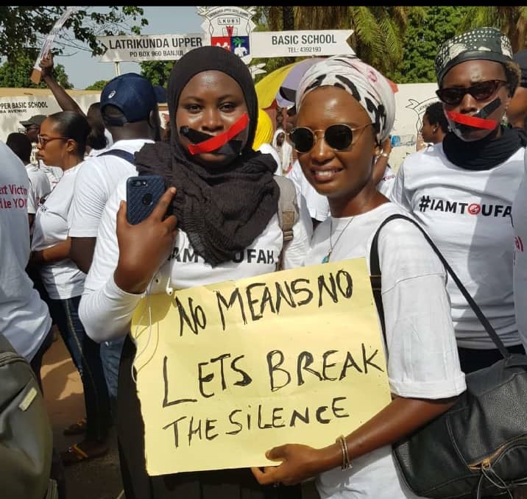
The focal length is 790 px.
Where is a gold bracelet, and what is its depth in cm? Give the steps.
Position in the image: (344, 453)
Edge pixels: (341, 435), (347, 469)
Size in pixels = sqrt((347 - 341)**2 + (469 - 435)**2) = 35 px
Actual size ~ 6.6 cm
Distance from the camera = focal length * actual size / size in pixels = 790 * 6.6 / 35 = 149.0 cm
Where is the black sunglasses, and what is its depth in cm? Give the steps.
Position in the image: (330, 135)
Edge pixels: (291, 140), (372, 124)
Size in pixels = sqrt((372 - 291)**2 + (140 - 124)**2) = 83 px
Actual size ~ 16.6 cm
Distance from the camera = focal length * actual size / size in pixels = 790 * 16.6 / 83 = 158.0 cm
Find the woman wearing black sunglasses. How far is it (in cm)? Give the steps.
Position in the image: (471, 187)
Edge pixels: (471, 31), (474, 369)
Size in pixels = sqrt((474 - 471)**2 + (369 - 31)**2) = 338 px
Actual size ~ 89.1 cm
Distance from the camera = focal length * actual size / size in pixels = 790 * 89.1 / 338 = 208.3 cm
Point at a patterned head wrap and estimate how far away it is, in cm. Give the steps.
Position in the image: (355, 86)
Edge pixels: (312, 65), (394, 110)
Size in pixels = sqrt((394 - 312)**2 + (110 - 65)**2) = 94 px
Actual size ~ 18.9 cm
Distance from the camera = focal length * actual size / size in pixels = 790 * 18.9 / 94 = 158.8 cm
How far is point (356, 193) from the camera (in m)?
1.600
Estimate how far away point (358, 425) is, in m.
1.518
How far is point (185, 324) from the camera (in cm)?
158.4
